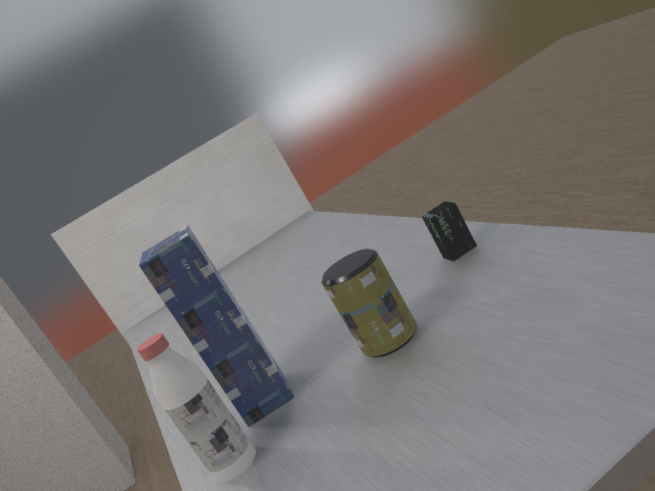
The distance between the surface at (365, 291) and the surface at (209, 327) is 18.3 cm.
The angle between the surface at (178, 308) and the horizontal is 90 deg.
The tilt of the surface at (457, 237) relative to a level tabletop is 90 deg.
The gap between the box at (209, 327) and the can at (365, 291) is 9.7 cm.
